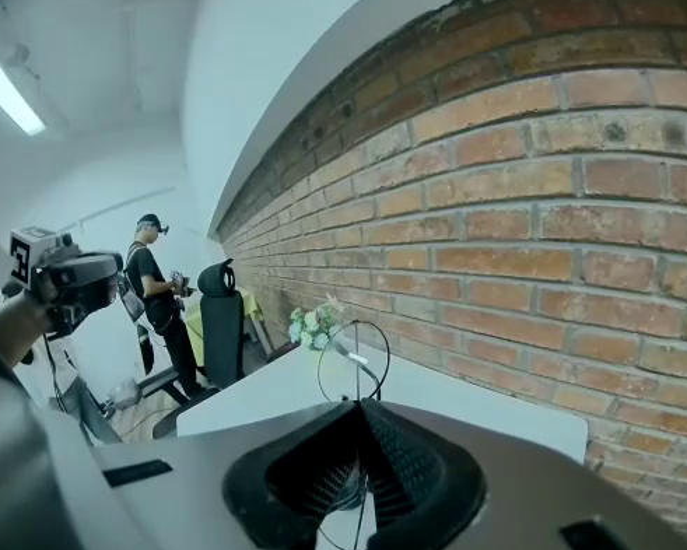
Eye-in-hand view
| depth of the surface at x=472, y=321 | 0.36 meters |
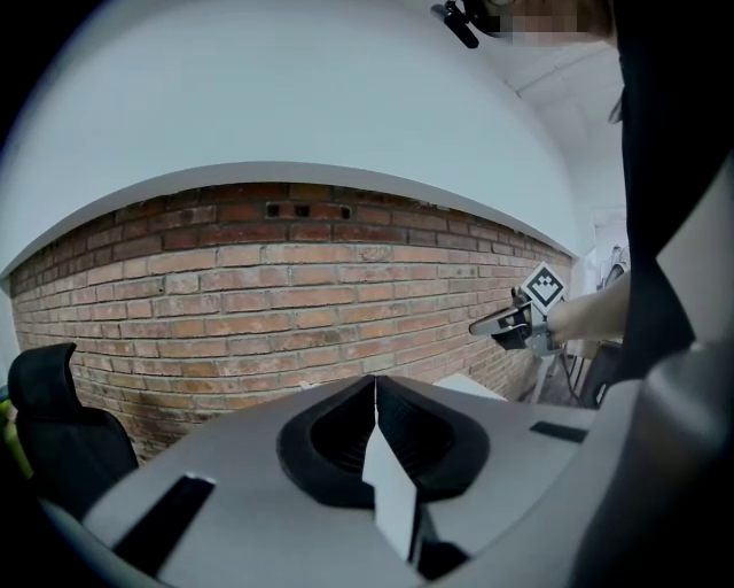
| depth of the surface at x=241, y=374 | 0.40 meters |
